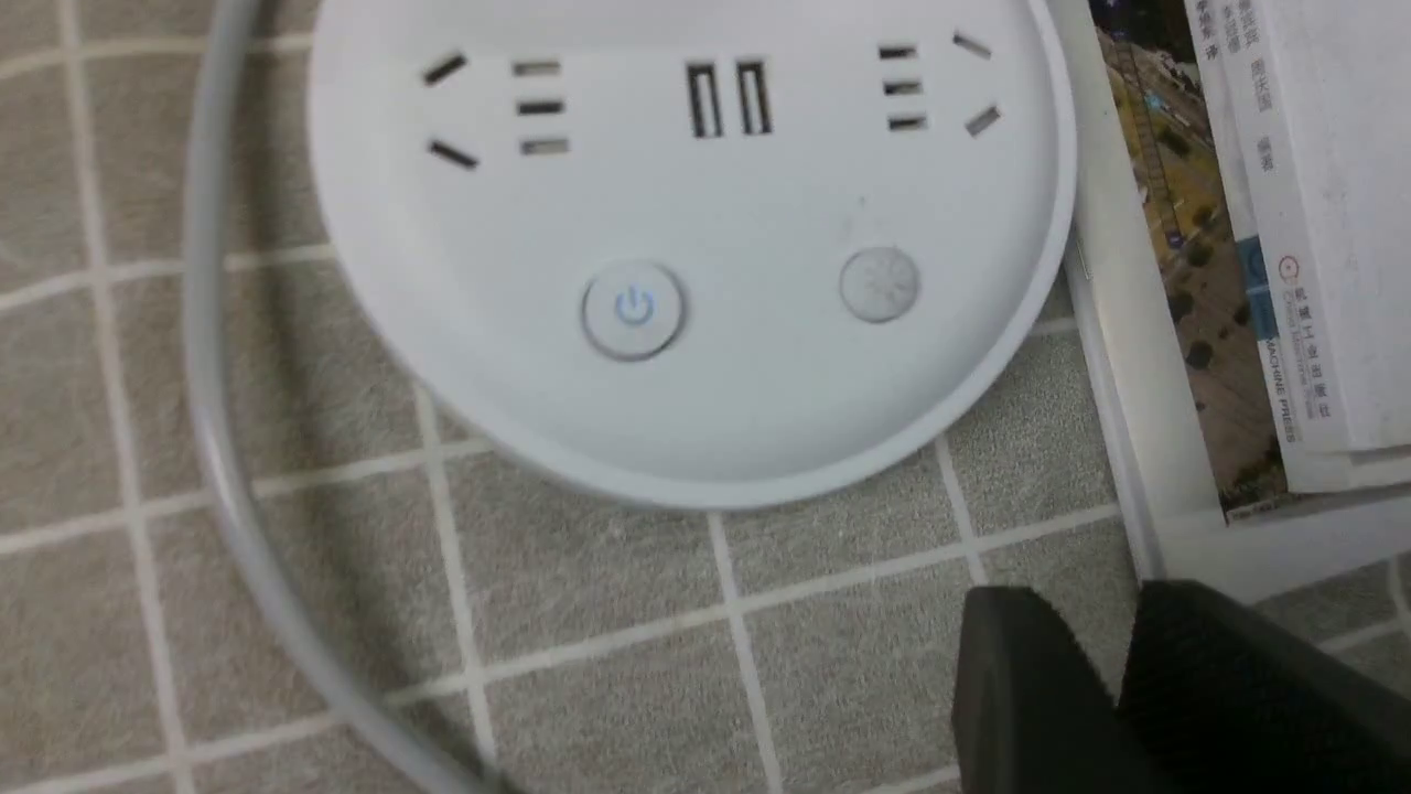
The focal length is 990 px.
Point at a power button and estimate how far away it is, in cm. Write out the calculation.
Pixel: (633, 310)
Endpoints: (583, 326), (680, 296)
Apparent size = √((680 - 583)² + (326 - 296)²) = 102 px
Real size ≈ 1.7 cm
Depth = focal length · real size / apparent size = 990 · 1.7 / 102 = 16.5 cm
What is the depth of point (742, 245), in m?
0.168
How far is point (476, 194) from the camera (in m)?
0.159
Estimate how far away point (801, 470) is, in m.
0.168
